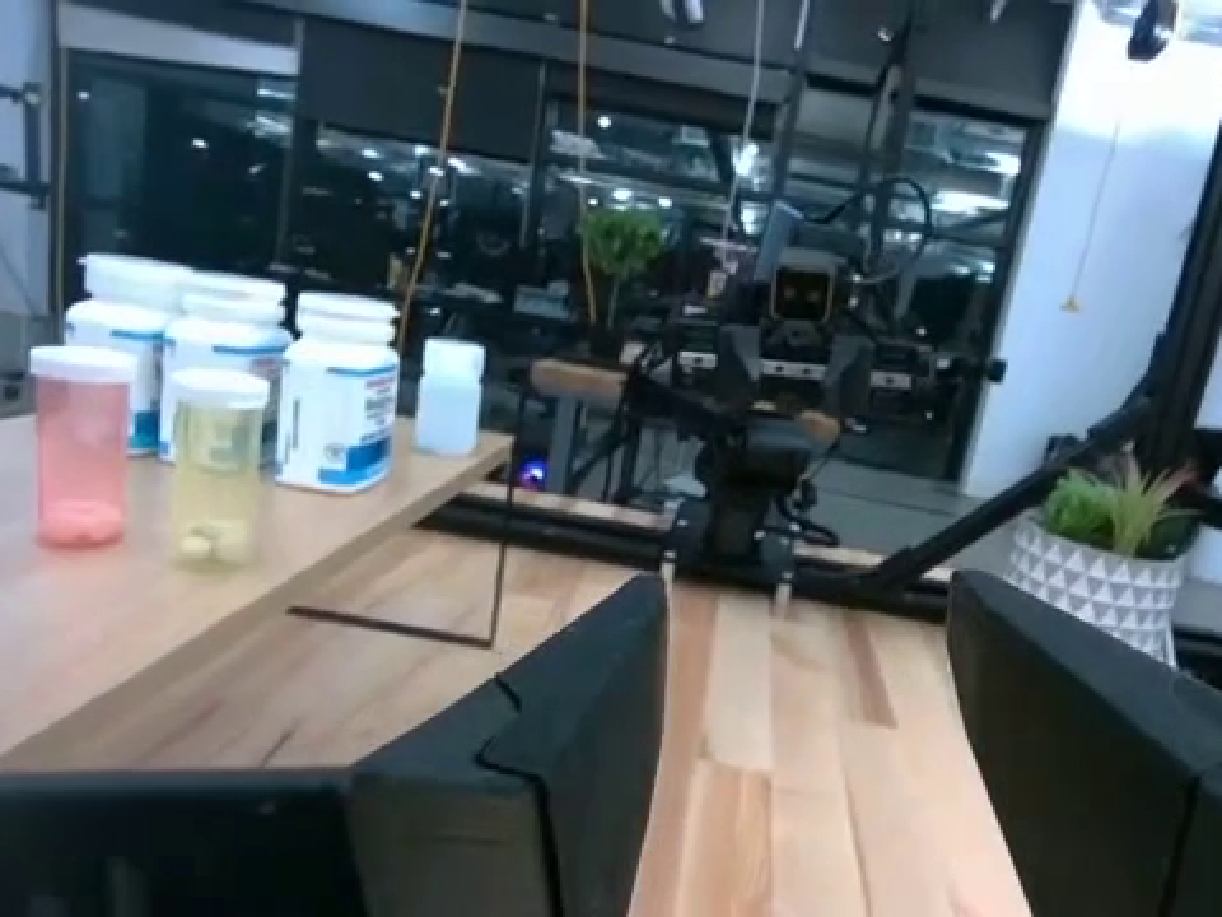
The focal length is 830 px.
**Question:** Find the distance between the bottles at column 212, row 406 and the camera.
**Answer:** 25.0 centimetres

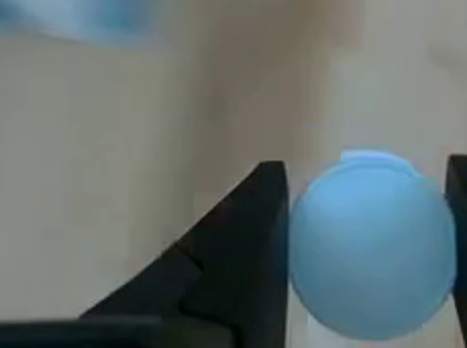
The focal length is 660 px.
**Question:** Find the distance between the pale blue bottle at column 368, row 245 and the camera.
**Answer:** 9.4 centimetres

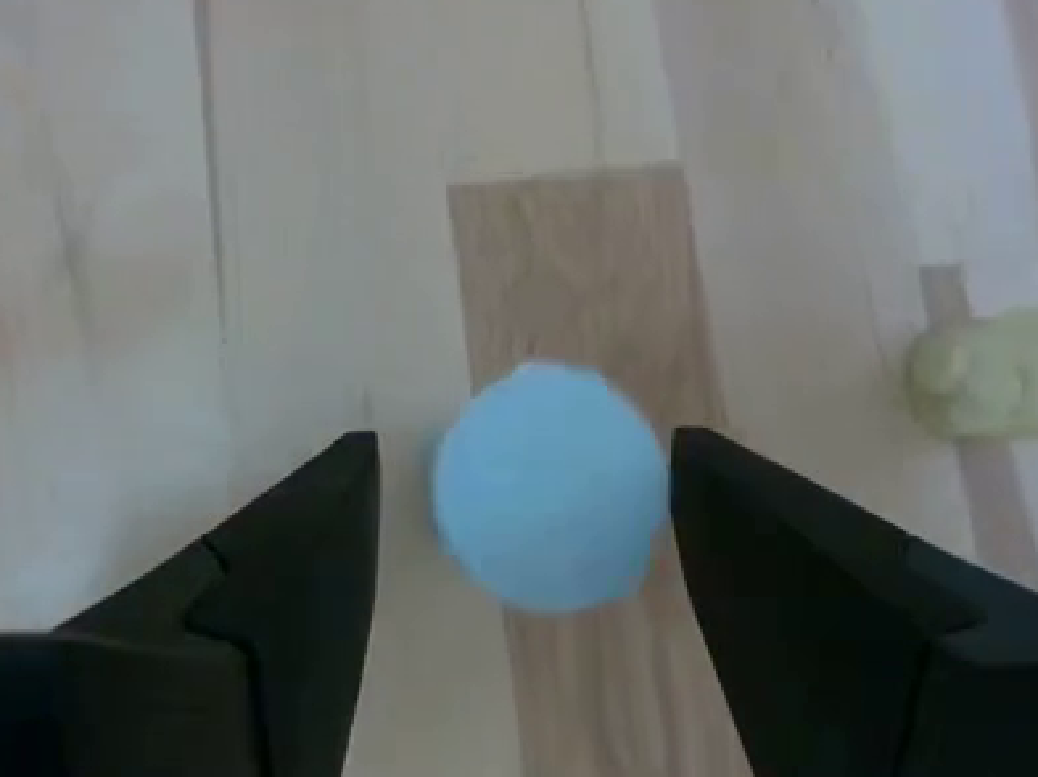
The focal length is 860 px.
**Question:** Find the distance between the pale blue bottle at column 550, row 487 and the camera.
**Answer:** 9.4 centimetres

